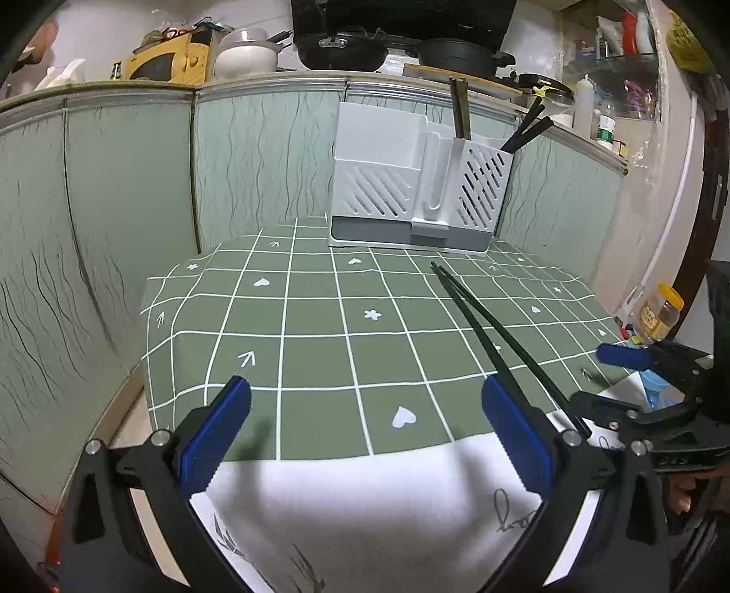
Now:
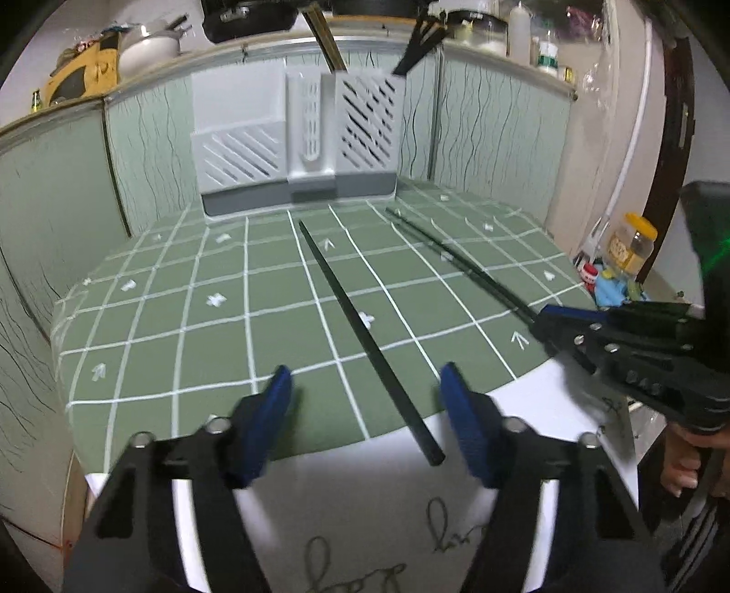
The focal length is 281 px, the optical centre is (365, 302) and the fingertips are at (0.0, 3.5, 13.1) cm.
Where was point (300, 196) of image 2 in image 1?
[416, 239]
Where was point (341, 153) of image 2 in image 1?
[456, 209]
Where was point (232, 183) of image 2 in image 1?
[364, 213]
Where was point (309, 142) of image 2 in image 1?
[433, 193]
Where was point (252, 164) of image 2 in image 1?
[384, 202]
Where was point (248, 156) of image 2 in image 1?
[383, 194]
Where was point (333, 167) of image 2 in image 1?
[447, 219]
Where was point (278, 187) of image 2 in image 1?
[401, 227]
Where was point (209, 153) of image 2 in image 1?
[349, 182]
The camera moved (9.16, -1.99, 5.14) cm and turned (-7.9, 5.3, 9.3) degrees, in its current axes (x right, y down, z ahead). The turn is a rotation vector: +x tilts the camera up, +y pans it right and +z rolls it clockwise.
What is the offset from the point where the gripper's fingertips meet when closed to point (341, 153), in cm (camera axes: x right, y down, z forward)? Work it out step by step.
In image 1: (456, 209)
Lens distortion: too large to triangulate
Depth ~ 28.5 cm
Right of the camera ~ -2.7 cm
Down from the camera ~ -16.7 cm
From the fingertips = (right, down, depth) - fingertips = (-2.7, -16.7, 28.5) - (0.0, 3.5, 13.1) = (-2.7, -20.2, 15.4) cm
Between the fingers? no
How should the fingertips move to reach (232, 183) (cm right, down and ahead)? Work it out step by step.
In image 1: (364, 213)
Lens distortion: too large to triangulate
Depth ~ 26.2 cm
Right of the camera ~ -14.4 cm
Down from the camera ~ -13.0 cm
From the fingertips = (right, down, depth) - fingertips = (-14.4, -13.0, 26.2) - (0.0, 3.5, 13.1) = (-14.4, -16.5, 13.1) cm
Between the fingers? no
